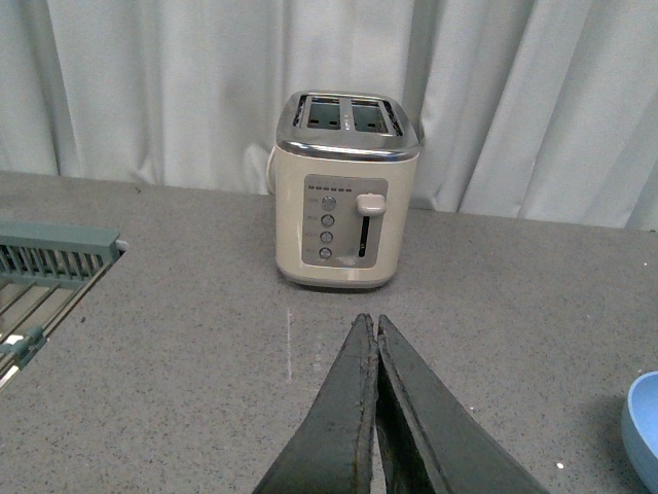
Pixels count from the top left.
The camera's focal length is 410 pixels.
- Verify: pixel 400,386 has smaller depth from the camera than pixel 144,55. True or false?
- true
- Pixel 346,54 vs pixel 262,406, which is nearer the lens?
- pixel 262,406
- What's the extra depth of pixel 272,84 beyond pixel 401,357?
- 53.2 centimetres
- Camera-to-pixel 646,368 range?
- 42.9 centimetres
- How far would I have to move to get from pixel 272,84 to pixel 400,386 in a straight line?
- 61.4 centimetres
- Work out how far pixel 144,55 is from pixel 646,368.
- 76.3 centimetres
